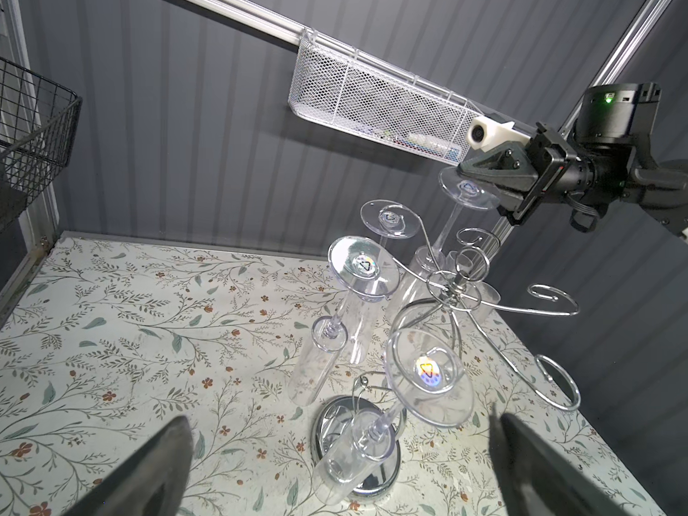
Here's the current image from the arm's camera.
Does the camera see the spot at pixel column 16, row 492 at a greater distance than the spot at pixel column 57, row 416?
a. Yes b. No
b
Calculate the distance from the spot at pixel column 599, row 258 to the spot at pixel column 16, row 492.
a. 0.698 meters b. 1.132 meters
b
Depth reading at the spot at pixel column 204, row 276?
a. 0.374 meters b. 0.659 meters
b
